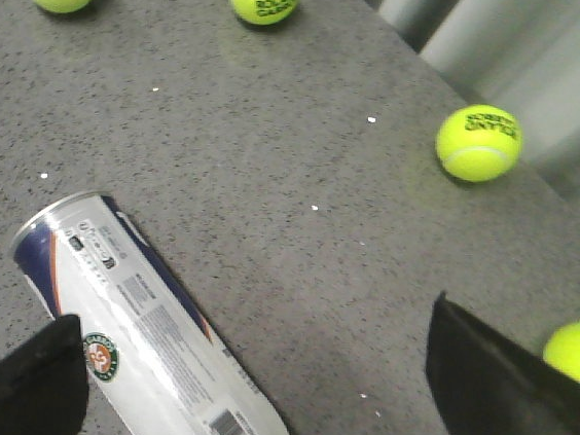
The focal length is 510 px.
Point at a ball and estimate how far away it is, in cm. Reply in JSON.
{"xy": [480, 138], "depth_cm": 42.1}
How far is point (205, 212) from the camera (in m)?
0.416
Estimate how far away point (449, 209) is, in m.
0.460
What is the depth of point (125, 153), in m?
0.425
